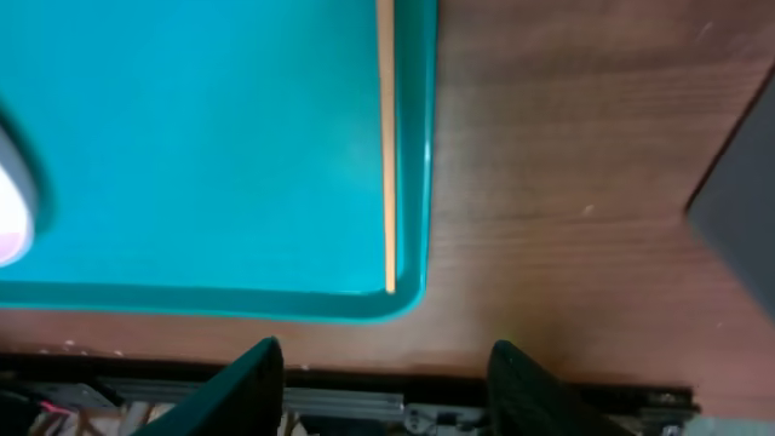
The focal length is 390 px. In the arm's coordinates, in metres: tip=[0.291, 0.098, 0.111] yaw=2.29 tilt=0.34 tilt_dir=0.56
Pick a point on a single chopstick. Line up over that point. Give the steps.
Single chopstick: pixel (385, 145)
Where the gripper would land: (400, 119)
Gap right in the image: about -0.007 m
Gap up in the image: about -0.015 m
Image right, in the arm's axes = (cos(yaw), sin(yaw)) = (cos(2.29), sin(2.29)) = (-0.659, 0.752)
Image up, in the arm's axes = (-sin(yaw), cos(yaw)) = (-0.752, -0.659)
Move = gap right * image right + gap up * image up = -0.007 * (-0.659, 0.752) + (-0.015) * (-0.752, -0.659) = (0.016, 0.005) m
Goal = tip + move = (0.291, 0.098) + (0.016, 0.005) = (0.307, 0.103) m
Length of the move = sqrt(0.016^2 + 0.005^2) = 0.017 m
Lined up before moving (within 0.02 m)? 0.017 < 0.02, so yes
